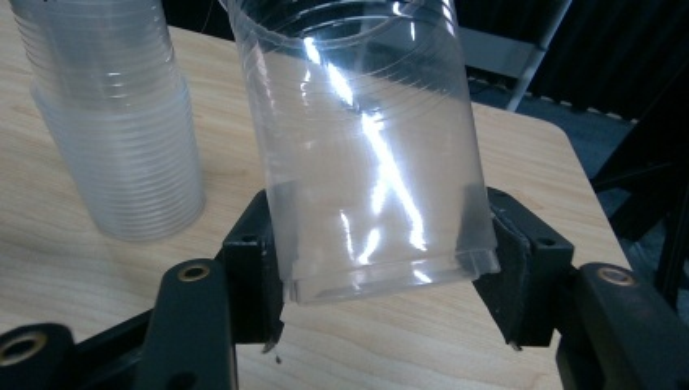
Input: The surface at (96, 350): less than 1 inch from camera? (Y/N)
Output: N
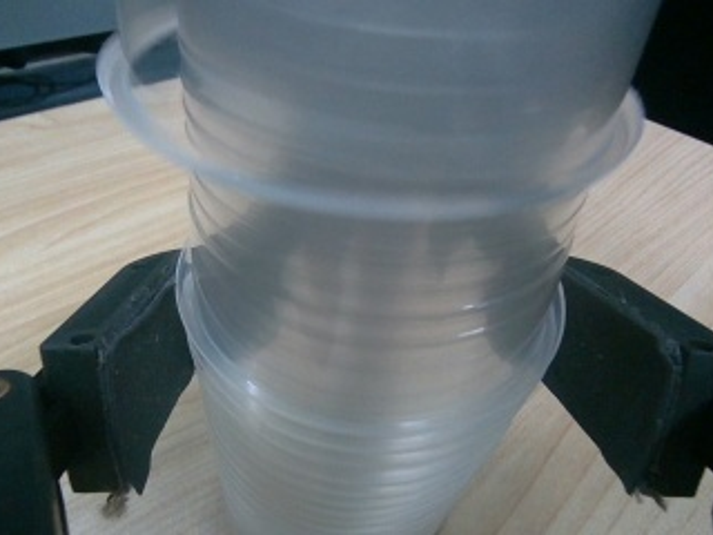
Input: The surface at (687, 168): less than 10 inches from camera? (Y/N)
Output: N
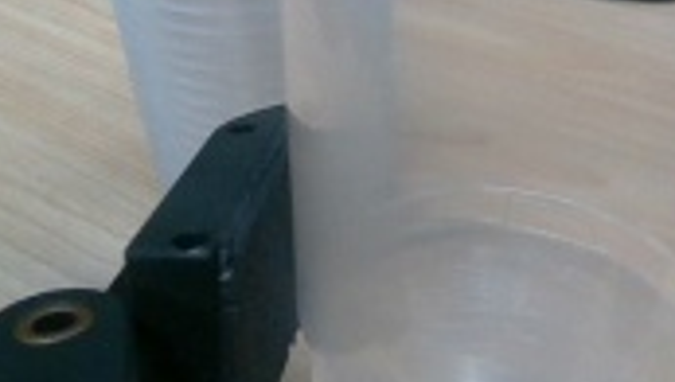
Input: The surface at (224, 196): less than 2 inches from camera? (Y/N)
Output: N
